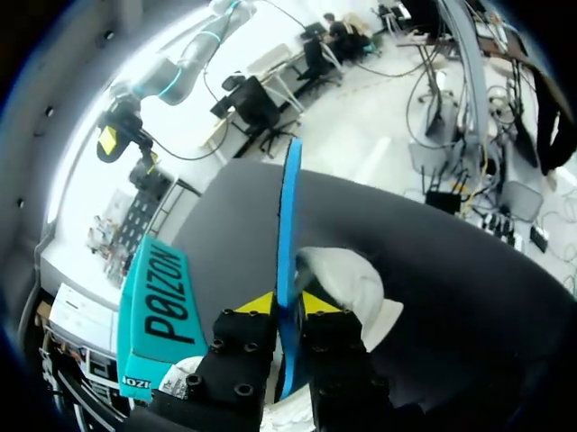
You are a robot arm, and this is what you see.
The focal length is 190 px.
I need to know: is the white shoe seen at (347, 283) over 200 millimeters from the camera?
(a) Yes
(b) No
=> b
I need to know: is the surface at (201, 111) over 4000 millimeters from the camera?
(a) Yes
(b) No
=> b
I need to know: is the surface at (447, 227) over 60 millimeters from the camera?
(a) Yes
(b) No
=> a
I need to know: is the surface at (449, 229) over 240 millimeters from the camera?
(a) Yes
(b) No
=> b
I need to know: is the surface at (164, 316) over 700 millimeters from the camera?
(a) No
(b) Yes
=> a
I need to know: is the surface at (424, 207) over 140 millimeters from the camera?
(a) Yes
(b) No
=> a
